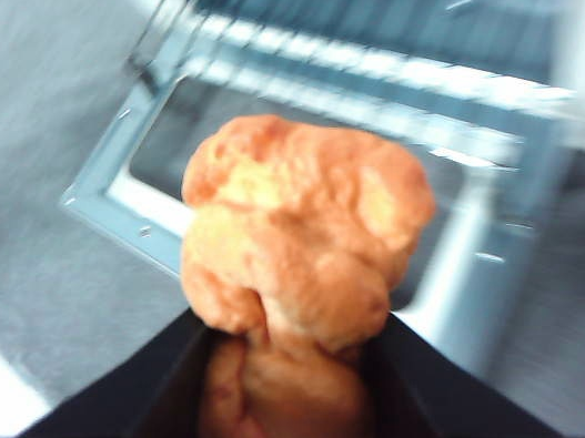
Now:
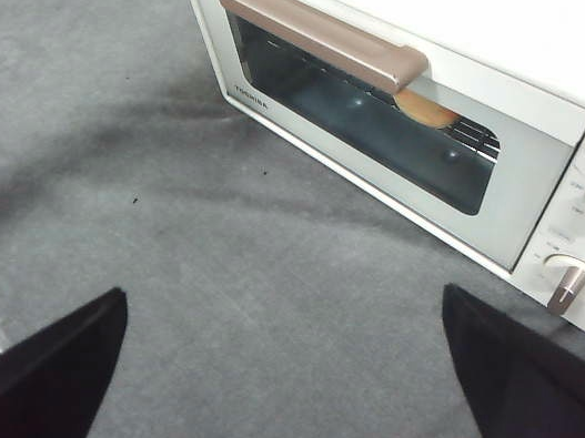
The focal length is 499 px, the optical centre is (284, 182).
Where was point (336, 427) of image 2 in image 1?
hidden
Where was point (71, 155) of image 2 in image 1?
[44, 158]
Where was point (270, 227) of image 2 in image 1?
hidden
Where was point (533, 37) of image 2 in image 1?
out of view
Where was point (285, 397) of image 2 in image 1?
hidden
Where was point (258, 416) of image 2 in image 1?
hidden
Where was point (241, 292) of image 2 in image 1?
hidden
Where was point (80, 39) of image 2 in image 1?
[22, 28]
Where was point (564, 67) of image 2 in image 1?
out of view
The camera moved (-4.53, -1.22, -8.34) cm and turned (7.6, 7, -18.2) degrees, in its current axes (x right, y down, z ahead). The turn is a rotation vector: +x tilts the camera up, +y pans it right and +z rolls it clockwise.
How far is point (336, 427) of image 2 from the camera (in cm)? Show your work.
In image 1: hidden, so can't triangulate
Depth ≈ 33.8 cm
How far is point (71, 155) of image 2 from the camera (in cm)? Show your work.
In image 1: (44, 158)
Lens distortion: small
With the camera's turn undone = (44, 158) rotated by (-7.6, -7, 18.2) degrees = (-22, 135)
Parallax in x = -22 - 71 = -93 px
Pixels from centre = -22 - 284 = -306 px
Depth = (focal length * move right - pixels from centre * move ahead) / parallax = (499 * (-4.53) - (-306) * (-8.34)) / (-93) = (-2260.47 - 2552.04) / (-93) = -4812.51 / (-93) = 51.7 cm
